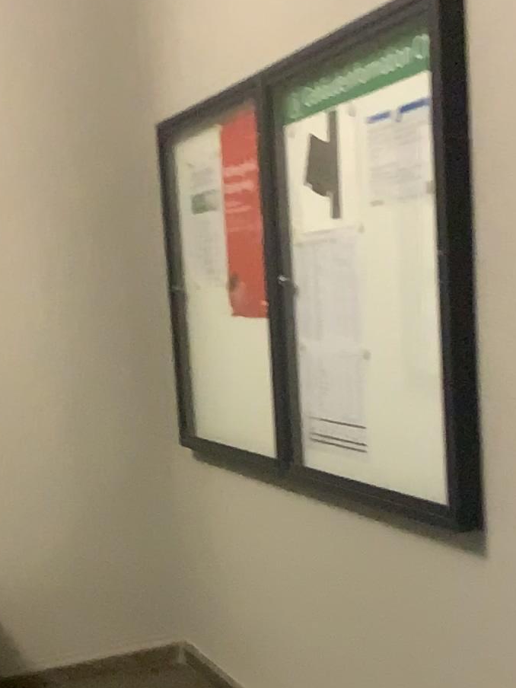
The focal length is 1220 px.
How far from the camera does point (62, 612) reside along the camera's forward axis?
4.46 meters

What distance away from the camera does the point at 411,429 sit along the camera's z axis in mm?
2877

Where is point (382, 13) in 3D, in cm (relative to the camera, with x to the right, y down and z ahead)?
(28, -74, 280)

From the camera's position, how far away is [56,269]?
443 centimetres

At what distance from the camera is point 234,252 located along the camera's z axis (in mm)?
3728

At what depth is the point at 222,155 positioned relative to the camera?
3846 mm

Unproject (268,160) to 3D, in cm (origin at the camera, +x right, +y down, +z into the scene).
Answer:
(3, -51, 346)

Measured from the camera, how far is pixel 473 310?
2.52m

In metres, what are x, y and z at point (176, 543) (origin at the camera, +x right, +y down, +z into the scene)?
(-0.31, 0.77, 4.62)

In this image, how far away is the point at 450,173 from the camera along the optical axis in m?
2.49

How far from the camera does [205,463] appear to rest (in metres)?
4.27

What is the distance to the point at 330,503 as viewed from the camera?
3.33 metres
